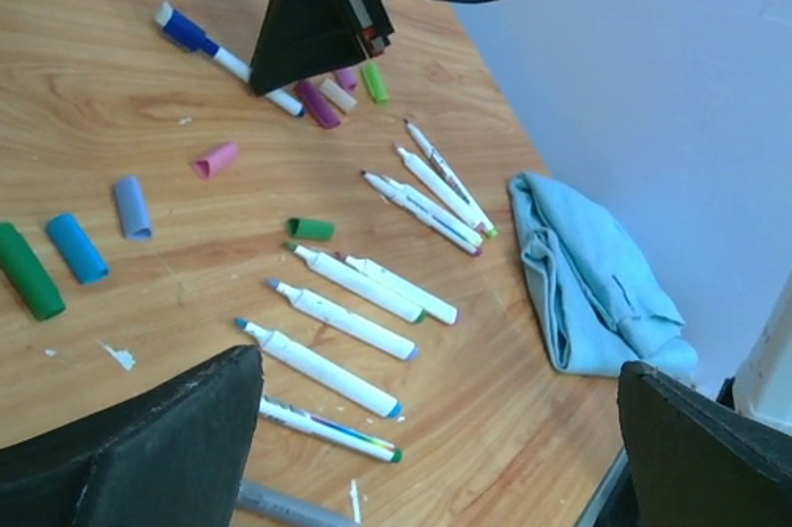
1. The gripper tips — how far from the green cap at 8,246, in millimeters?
197 mm
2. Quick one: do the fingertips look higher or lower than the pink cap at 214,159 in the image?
lower
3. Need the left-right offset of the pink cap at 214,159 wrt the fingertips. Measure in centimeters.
13.1 cm to the left
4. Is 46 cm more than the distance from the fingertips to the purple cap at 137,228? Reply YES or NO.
YES
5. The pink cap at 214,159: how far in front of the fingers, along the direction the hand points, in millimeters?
196 mm
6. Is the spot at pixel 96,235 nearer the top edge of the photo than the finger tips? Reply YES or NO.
YES
